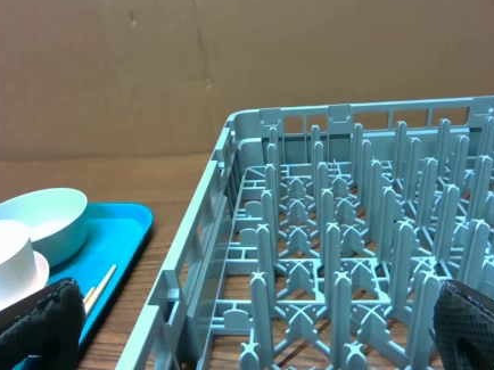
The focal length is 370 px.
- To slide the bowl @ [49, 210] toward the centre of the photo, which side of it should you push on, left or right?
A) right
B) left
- B) left
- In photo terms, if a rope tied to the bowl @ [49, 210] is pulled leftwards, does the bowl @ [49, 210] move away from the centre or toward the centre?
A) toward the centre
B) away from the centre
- B) away from the centre
